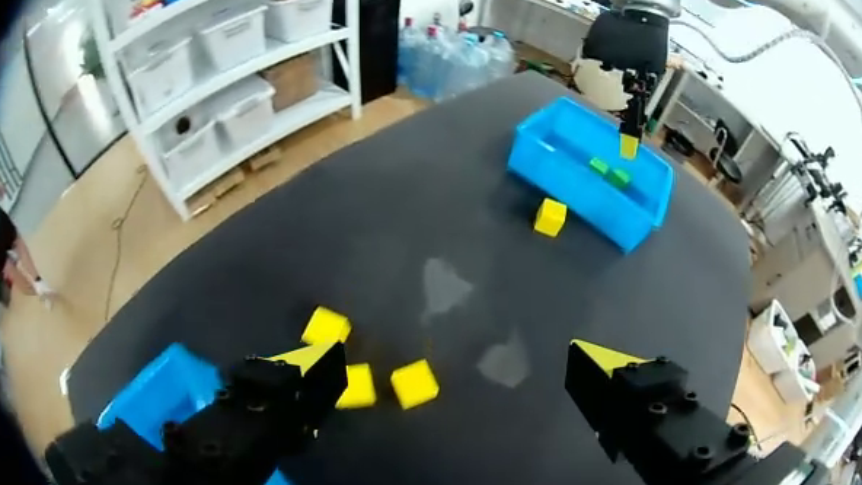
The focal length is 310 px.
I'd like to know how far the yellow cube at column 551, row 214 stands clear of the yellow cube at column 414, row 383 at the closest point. 21cm
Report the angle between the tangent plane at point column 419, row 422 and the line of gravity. 90°
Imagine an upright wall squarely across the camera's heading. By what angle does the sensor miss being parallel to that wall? 56°
